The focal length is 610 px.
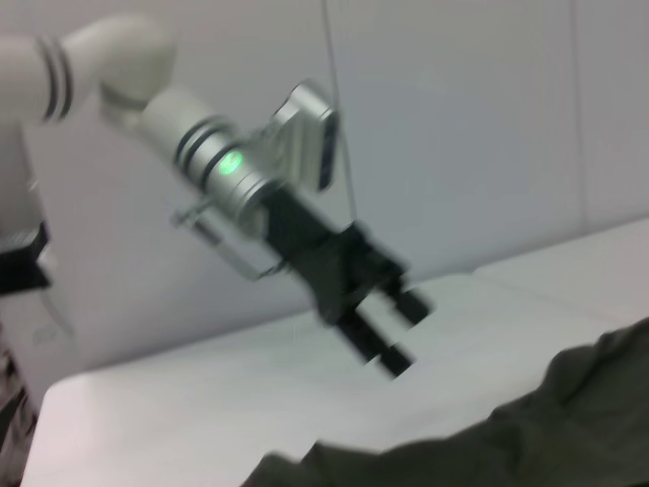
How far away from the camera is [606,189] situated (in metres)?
1.005

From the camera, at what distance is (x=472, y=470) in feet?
1.357

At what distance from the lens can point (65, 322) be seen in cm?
155.9

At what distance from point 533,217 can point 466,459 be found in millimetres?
623

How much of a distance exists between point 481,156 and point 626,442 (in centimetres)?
56.1

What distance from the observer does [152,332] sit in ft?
2.650

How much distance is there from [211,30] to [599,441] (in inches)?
24.34

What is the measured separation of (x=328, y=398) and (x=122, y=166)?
1.282ft

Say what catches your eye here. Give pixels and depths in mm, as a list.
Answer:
- pale wall [487,133]: 916 mm

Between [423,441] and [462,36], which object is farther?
[462,36]

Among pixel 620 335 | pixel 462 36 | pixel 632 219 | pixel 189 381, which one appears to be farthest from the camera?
pixel 632 219

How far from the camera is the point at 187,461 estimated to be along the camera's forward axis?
52.7 centimetres

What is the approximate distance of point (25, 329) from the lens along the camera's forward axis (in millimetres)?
1560

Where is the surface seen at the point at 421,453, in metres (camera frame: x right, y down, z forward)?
(0.063, 0.145, 0.431)

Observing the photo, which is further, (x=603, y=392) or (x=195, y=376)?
(x=195, y=376)

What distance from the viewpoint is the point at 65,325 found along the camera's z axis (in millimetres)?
1561

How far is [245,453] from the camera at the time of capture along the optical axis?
1.713 ft

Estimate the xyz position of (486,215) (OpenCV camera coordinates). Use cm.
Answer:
(23.8, -4.6, 94.2)
